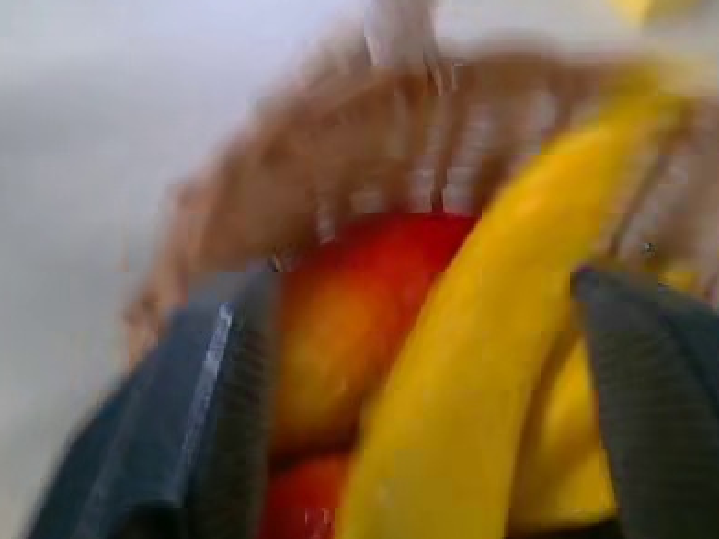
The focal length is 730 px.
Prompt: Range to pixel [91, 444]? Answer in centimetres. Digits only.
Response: 6.5

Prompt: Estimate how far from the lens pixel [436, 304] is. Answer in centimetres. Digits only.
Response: 16.9

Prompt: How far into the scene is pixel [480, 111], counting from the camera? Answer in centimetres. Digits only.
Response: 22.6

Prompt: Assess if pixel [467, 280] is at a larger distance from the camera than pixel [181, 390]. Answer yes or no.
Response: Yes.

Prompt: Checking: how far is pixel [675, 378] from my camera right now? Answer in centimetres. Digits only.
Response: 7.2

